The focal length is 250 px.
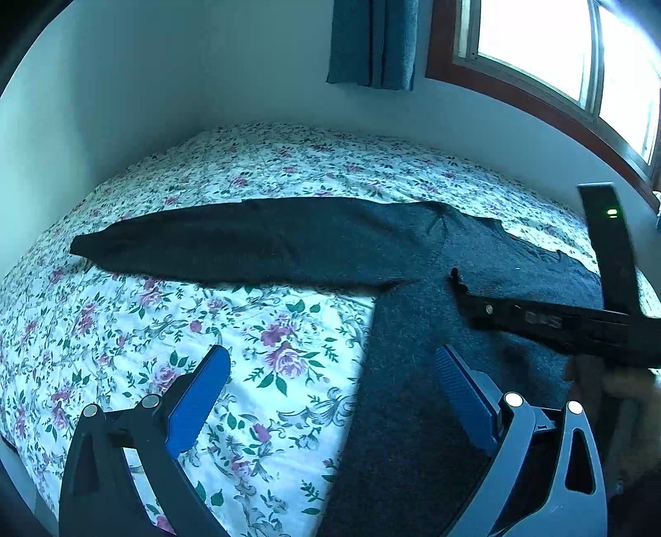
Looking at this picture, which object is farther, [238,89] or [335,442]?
[238,89]

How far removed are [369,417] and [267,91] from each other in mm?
916

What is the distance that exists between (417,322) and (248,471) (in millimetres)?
170

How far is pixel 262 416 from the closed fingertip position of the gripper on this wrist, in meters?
0.07

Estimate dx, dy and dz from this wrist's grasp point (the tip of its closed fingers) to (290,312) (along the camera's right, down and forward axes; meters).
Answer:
(-0.033, -0.006, 0.072)

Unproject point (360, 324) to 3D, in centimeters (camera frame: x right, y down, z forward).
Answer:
(2.3, 3.9, 20.4)

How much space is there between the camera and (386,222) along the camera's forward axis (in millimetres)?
313

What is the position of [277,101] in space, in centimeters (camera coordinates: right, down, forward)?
(-18.2, -58.3, 68.9)

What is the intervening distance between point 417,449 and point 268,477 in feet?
0.30

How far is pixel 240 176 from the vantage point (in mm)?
401

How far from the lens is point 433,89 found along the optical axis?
538 mm

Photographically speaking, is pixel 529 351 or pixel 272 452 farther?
pixel 529 351

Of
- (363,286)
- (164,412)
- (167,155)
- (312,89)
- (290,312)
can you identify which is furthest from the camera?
(312,89)

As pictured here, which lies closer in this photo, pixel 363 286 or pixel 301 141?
pixel 363 286

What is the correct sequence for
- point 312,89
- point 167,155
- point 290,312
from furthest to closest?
point 312,89 → point 167,155 → point 290,312

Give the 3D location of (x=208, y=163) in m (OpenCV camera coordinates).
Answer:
(-0.268, -0.244, 0.464)

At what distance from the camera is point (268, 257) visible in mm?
248

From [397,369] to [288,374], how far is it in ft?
0.25

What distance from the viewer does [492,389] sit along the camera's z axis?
69mm

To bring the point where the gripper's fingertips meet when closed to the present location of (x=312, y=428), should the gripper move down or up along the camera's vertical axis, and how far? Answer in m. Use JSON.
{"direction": "down", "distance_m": 0.058}

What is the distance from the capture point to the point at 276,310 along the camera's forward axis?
20.4cm

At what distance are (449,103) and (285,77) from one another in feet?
1.69

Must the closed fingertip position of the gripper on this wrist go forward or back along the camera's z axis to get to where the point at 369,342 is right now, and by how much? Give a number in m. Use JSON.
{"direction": "forward", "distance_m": 0.058}

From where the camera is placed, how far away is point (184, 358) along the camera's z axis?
16.0 cm

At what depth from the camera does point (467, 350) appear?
0.607ft

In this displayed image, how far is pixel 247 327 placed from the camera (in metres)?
0.19

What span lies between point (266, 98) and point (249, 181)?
0.54 metres
